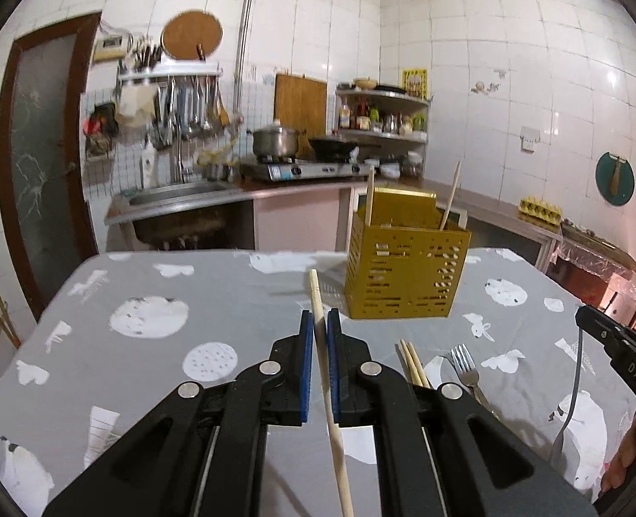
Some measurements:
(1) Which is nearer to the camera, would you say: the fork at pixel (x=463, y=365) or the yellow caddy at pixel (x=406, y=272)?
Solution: The fork
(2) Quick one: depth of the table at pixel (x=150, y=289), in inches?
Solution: 13.8 in
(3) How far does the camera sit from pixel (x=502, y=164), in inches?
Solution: 56.2 in
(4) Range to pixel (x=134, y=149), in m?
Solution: 1.071 m
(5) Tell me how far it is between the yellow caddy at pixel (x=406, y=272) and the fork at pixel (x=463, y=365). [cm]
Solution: 14.1 cm
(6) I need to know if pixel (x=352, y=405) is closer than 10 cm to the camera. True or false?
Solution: True
